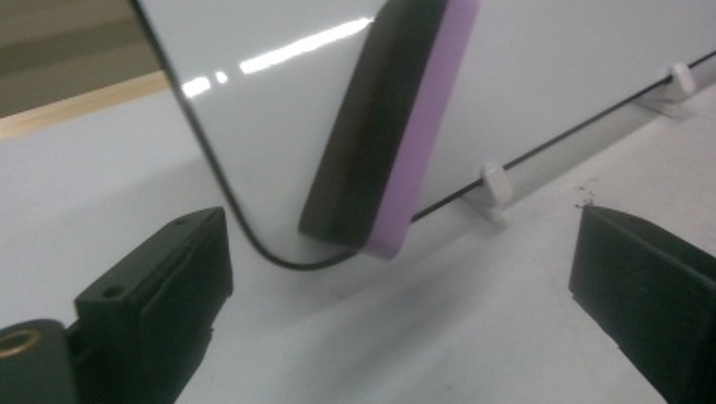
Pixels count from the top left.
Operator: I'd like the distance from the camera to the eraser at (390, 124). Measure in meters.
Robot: 0.146 m
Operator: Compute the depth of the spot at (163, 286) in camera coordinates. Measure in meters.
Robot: 0.068 m
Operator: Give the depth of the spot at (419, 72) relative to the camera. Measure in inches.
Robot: 5.7 in
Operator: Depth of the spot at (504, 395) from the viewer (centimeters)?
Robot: 16.4 cm
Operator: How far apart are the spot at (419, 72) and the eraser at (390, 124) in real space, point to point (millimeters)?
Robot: 22 mm
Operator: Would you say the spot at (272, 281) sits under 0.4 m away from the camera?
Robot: Yes
